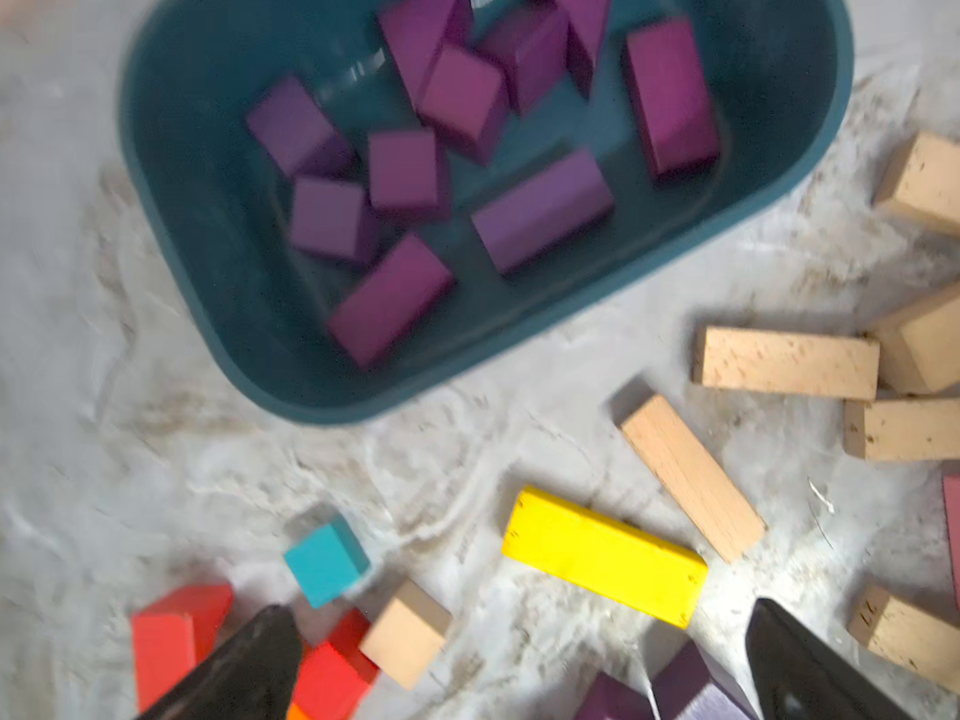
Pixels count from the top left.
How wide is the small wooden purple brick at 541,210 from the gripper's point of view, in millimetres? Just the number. 28
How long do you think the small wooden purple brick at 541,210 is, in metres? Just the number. 0.060
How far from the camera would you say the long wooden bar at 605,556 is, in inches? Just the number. 8.3
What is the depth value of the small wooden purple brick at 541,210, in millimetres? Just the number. 204
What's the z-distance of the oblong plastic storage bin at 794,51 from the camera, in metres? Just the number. 0.174
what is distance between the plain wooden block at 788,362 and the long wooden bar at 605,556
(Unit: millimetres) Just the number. 117
